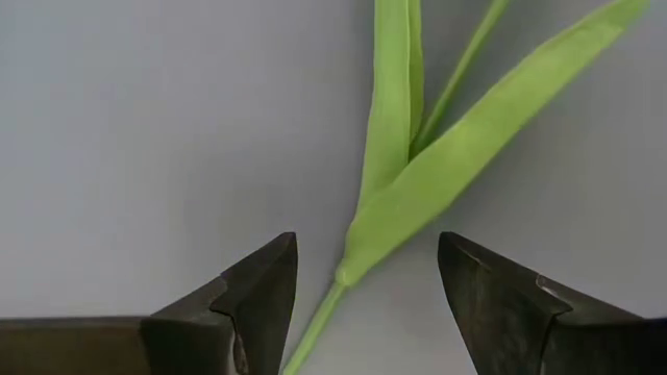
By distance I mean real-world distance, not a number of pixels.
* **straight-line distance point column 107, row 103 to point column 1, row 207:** 6.9 cm
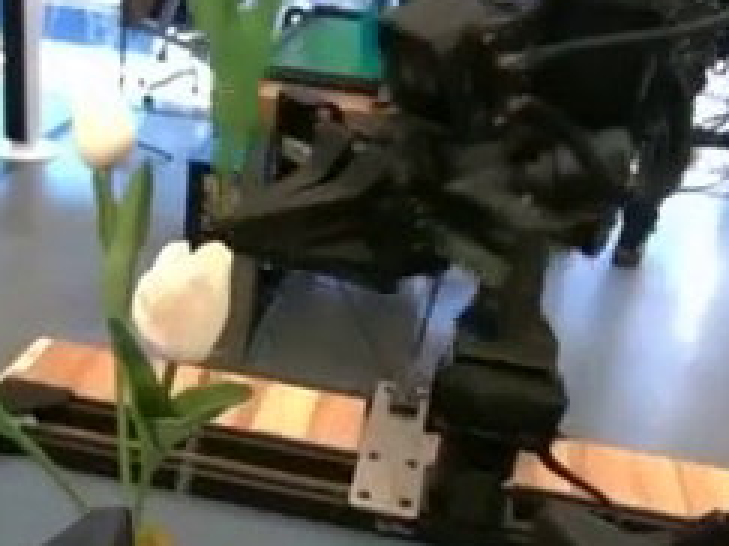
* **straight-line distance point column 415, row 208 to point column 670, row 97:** 15.4 cm
